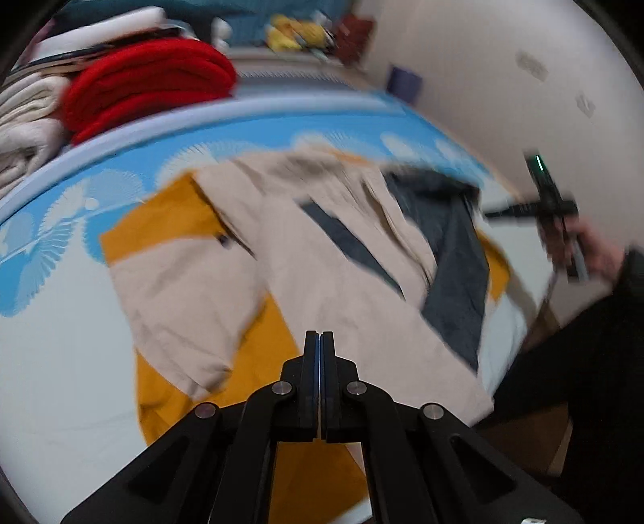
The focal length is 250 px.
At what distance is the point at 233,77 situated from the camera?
557 millimetres

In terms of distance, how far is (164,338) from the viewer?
213mm

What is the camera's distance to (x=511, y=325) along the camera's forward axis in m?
0.342

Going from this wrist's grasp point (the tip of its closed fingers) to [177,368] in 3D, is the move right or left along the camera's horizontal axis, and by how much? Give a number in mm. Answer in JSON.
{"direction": "left", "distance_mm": 136}

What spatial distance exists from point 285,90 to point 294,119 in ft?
1.113

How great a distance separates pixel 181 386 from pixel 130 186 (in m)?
0.376

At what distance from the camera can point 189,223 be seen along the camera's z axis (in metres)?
0.290

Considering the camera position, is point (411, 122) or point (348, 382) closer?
point (348, 382)

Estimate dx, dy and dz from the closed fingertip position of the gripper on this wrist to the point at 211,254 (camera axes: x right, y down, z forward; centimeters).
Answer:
(-13.1, -5.8, 14.8)

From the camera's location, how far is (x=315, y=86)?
0.928m

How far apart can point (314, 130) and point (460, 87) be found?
104.7cm

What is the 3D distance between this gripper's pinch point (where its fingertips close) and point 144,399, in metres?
0.190

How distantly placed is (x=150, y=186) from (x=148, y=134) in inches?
9.54

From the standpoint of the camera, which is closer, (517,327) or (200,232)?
(200,232)

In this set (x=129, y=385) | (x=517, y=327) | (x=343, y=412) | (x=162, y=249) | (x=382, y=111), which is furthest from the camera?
(x=382, y=111)

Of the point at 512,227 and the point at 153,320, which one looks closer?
the point at 153,320

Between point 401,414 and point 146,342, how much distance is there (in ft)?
0.824

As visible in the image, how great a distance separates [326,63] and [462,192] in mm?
1265

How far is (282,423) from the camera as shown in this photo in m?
0.063

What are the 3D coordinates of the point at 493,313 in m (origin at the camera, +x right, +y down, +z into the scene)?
(0.296, 0.066, 0.347)

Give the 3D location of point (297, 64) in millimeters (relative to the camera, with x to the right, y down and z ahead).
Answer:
(-122, -1130, 980)

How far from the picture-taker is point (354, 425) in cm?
6.3

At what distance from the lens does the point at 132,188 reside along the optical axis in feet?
1.099

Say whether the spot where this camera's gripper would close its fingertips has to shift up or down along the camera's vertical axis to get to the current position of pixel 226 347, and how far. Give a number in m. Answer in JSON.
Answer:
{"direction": "down", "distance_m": 0.034}

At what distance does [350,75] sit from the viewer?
1165 mm

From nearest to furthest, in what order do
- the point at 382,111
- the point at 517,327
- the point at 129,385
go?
the point at 129,385, the point at 517,327, the point at 382,111

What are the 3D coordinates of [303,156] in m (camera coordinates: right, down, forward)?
(-0.023, -0.162, 0.314)
